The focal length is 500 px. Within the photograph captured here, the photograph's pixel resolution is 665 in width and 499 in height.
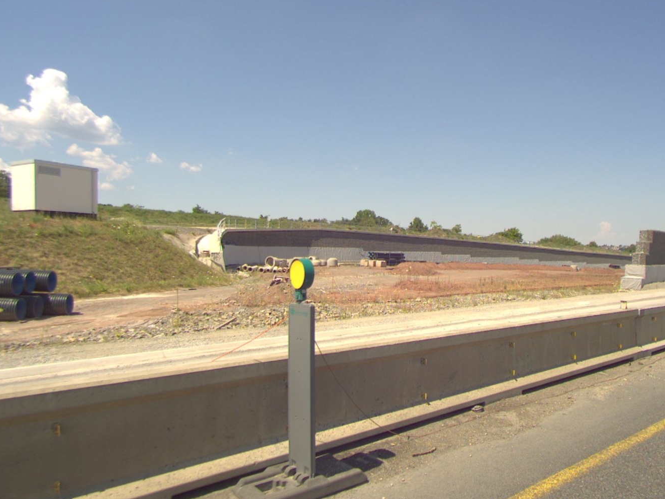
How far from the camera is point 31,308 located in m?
15.9

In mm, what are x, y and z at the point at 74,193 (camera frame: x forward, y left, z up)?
(32247, 15887, 3312)

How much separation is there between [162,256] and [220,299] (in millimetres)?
12024

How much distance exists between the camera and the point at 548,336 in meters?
6.05

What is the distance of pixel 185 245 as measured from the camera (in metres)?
42.2

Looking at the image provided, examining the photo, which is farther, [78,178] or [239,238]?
[239,238]

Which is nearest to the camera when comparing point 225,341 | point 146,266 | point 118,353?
point 118,353

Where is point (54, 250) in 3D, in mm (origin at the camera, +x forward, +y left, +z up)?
(25179, 13354, -77)

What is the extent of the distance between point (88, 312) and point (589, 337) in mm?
15892

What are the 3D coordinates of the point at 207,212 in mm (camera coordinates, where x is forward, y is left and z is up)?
(74120, 17965, 5159)

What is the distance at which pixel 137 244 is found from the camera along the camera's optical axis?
30.4 m

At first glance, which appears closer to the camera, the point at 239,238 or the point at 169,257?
the point at 169,257

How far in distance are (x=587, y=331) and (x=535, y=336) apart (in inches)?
53.3

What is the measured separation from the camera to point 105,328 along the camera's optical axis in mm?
13166

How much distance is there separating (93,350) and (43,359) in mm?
792

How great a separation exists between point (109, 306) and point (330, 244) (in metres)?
54.3

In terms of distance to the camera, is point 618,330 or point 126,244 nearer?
point 618,330

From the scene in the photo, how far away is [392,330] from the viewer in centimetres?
1122

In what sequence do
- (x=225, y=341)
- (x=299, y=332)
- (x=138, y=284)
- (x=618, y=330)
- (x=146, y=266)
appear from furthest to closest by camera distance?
(x=146, y=266), (x=138, y=284), (x=299, y=332), (x=225, y=341), (x=618, y=330)

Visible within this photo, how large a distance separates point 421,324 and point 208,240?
115 ft

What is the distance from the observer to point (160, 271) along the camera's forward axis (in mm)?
29194

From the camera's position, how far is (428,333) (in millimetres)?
10665

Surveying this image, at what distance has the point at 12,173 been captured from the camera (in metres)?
31.5
